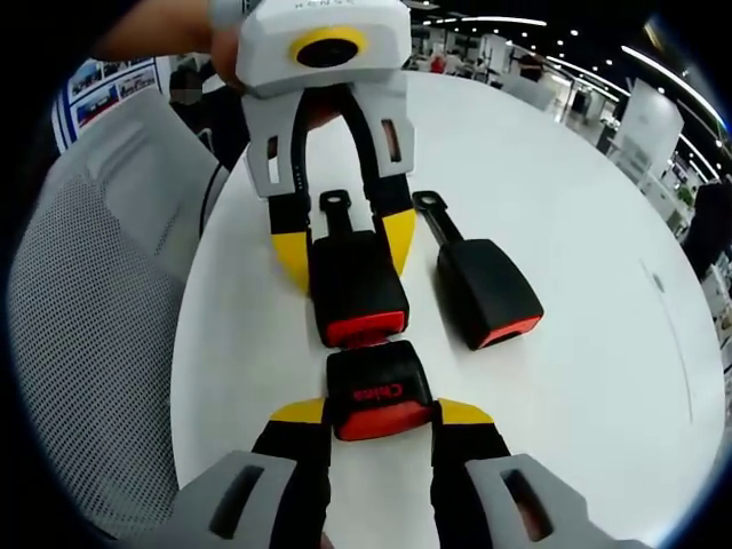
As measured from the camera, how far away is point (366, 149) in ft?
0.434

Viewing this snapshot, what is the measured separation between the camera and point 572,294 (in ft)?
0.567

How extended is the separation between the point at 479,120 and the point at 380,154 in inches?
19.63

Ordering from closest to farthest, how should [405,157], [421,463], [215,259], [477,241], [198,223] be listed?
[421,463], [405,157], [477,241], [215,259], [198,223]

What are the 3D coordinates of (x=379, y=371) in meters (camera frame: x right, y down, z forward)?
(0.003, 0.045, 0.116)

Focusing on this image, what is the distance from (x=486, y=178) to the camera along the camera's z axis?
10.63 inches

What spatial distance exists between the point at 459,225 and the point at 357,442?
196 millimetres

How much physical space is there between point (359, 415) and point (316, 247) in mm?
109

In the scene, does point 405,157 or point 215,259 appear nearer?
point 405,157

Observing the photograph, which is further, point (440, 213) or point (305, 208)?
point (440, 213)

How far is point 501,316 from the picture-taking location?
12.6cm

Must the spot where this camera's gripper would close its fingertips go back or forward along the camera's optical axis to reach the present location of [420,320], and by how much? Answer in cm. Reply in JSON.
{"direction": "forward", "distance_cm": 3.4}

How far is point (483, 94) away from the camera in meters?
0.733

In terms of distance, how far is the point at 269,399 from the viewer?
4.97 inches

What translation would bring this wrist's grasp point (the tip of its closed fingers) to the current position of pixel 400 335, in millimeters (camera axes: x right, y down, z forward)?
(13, -28, 27)

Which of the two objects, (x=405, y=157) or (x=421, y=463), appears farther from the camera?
(x=405, y=157)

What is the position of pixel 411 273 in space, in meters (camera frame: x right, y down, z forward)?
(0.028, -0.006, 0.181)

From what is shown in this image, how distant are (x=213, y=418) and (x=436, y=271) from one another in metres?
0.193

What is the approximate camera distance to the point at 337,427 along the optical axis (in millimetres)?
103

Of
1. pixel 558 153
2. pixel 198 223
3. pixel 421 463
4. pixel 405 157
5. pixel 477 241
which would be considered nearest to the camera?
pixel 421 463

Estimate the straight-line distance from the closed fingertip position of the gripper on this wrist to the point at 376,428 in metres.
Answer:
0.024

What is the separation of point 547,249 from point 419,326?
16.9cm

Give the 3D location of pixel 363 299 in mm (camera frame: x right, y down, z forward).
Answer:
(-6, 9, 133)

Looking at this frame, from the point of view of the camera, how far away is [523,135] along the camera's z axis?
0.423m

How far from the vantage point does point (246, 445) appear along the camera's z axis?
0.108m

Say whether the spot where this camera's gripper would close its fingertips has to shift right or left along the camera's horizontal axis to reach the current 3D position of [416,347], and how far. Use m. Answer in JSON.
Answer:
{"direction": "right", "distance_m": 0.024}

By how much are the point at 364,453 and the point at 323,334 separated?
0.240 ft
